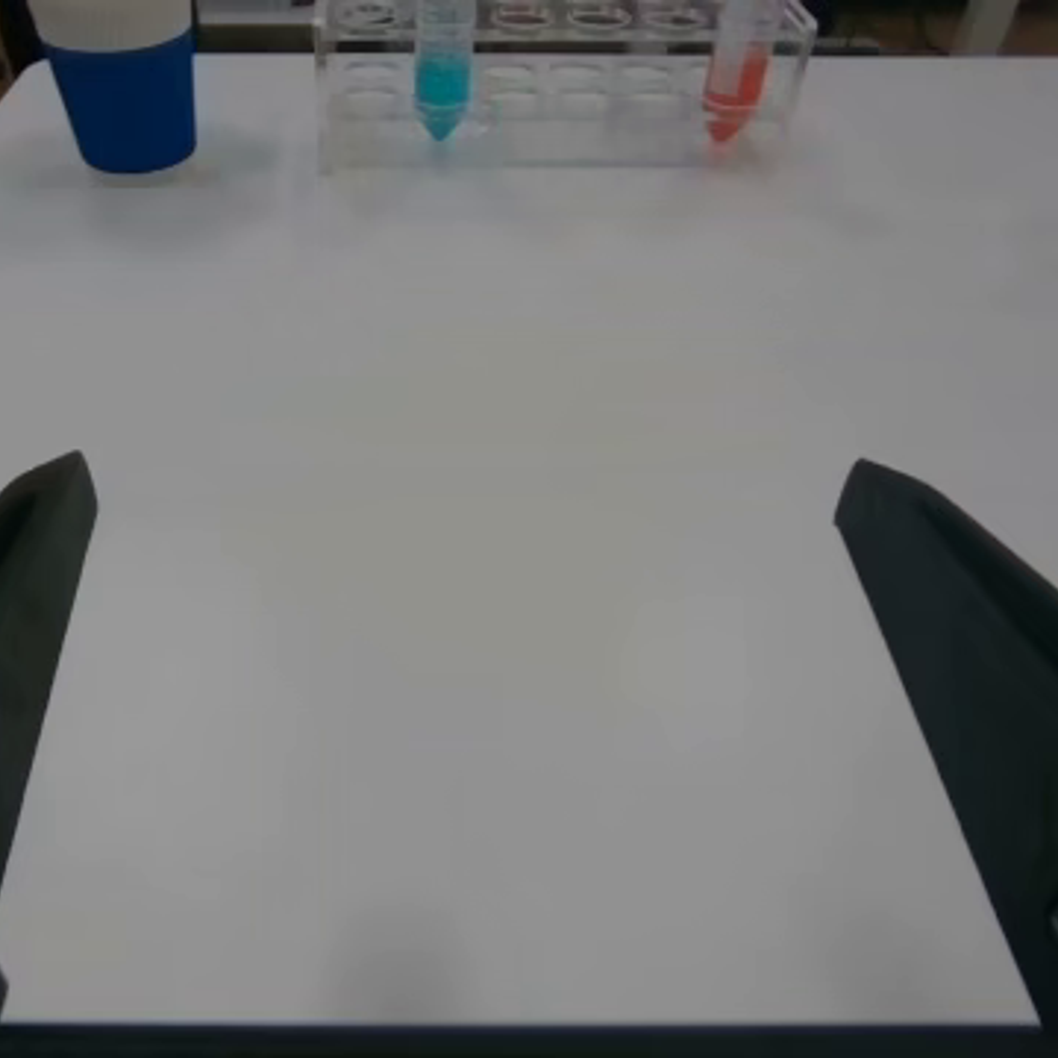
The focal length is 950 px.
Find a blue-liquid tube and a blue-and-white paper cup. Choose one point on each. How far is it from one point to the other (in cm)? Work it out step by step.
Blue-liquid tube: at (445, 92), depth ≈ 46.3 cm
Blue-and-white paper cup: at (119, 42), depth ≈ 42.4 cm
Difference across the image ≈ 14.9 cm
Depth difference = 46.3 − 42.4 = 3.9 cm
Total distance = √(difference across the image² + depth difference²) = √(14.9² + 3.9²) = 15.4 cm
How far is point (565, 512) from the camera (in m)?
0.318
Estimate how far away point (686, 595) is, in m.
0.294
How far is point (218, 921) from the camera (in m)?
0.224
